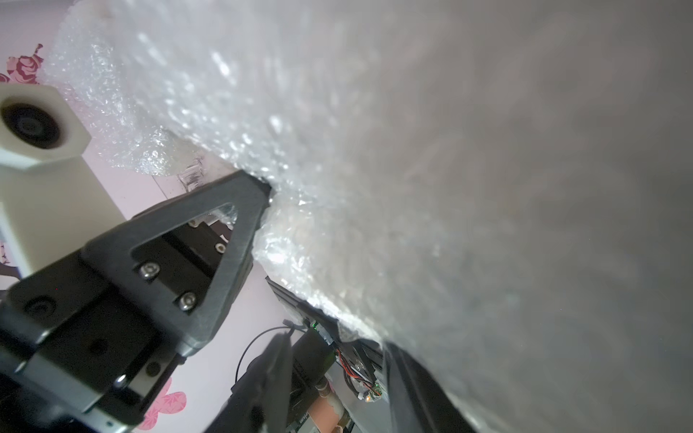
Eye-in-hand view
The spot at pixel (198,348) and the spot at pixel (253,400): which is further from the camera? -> spot at pixel (198,348)
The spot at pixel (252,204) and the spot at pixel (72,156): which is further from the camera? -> spot at pixel (72,156)
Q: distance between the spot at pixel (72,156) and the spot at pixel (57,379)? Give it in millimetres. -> 93
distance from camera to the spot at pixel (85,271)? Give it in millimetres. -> 99
